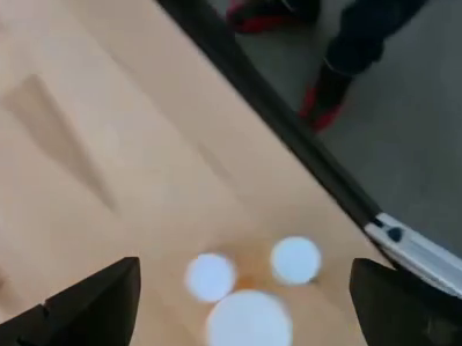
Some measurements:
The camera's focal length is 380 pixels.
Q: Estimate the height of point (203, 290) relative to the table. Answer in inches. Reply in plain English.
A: It's 2.2 inches up.
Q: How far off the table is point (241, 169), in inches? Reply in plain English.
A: Its height is 0.0 inches.
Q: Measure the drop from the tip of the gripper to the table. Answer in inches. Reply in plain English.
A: The drop is 6.4 inches.
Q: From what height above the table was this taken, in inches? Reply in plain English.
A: The camera is at 10.7 inches.
